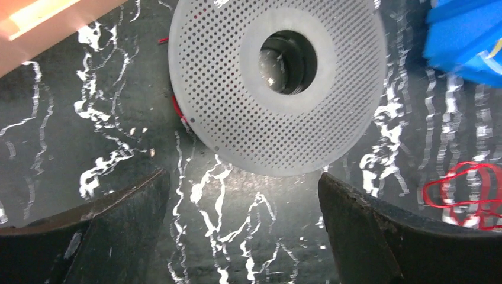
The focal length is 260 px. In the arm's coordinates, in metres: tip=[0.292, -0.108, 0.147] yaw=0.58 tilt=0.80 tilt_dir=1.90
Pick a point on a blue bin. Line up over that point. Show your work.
Blue bin: pixel (462, 52)
Going straight down, the gripper lands at: (223, 157)
Offset right in the picture ≈ 0.259 m
Offset up in the picture ≈ 0.102 m
Picture right, in the arm's axes = (cos(yaw), sin(yaw)) = (cos(0.58), sin(0.58)) = (0.836, 0.548)
Picture up, in the arm's axes = (-sin(yaw), cos(yaw)) = (-0.548, 0.836)
Move = offset right × picture right + offset up × picture up = 0.259 × (0.836, 0.548) + 0.102 × (-0.548, 0.836) = (0.161, 0.227) m
Target = tip + move = (0.292, -0.108) + (0.161, 0.227) = (0.453, 0.119) m
Length of the move = √(0.161² + 0.227²) = 0.278 m
Already lined up (within 0.02 m)? 0.278 ≥ 0.02, so no
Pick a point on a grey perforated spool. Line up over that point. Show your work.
Grey perforated spool: pixel (277, 133)
Going straight down, the gripper lands at: (223, 157)
Offset right in the picture ≈ 0.048 m
Offset up in the picture ≈ 0.019 m
Picture right, in the arm's axes = (cos(yaw), sin(yaw)) = (cos(0.58), sin(0.58)) = (0.836, 0.548)
Picture up, in the arm's axes = (-sin(yaw), cos(yaw)) = (-0.548, 0.836)
Move = offset right × picture right + offset up × picture up = 0.048 × (0.836, 0.548) + 0.019 × (-0.548, 0.836) = (0.030, 0.042) m
Target = tip + move = (0.292, -0.108) + (0.030, 0.042) = (0.322, -0.066) m
Length of the move = √(0.030² + 0.042²) = 0.052 m
Already lined up (within 0.02 m)? 0.052 ≥ 0.02, so no
